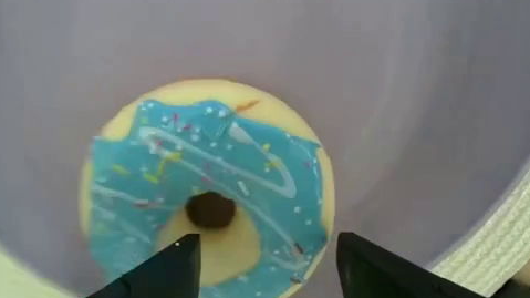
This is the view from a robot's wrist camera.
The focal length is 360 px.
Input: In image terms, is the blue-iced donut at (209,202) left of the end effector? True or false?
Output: true
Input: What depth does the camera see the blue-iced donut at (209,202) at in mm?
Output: about 113 mm
